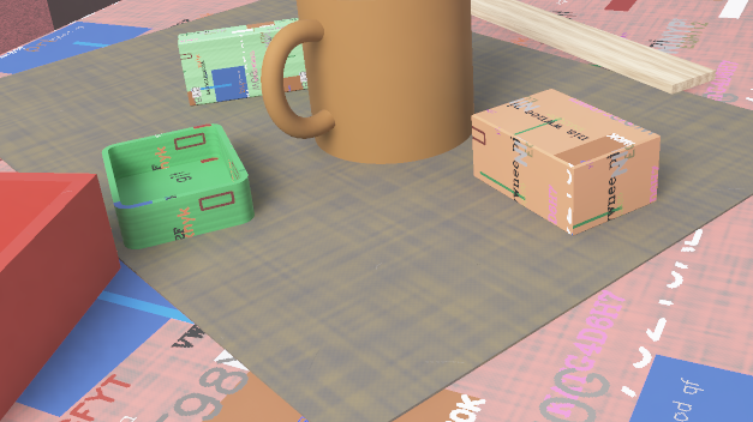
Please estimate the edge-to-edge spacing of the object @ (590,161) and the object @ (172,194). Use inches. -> 3.9 in.
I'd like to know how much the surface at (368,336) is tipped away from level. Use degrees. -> 0°.
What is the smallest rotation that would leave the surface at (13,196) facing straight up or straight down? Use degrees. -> 90°.
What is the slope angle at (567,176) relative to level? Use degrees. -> 90°.
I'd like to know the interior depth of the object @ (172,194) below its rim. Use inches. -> 0.7 in.
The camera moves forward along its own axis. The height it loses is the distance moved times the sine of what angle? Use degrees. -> 29°.
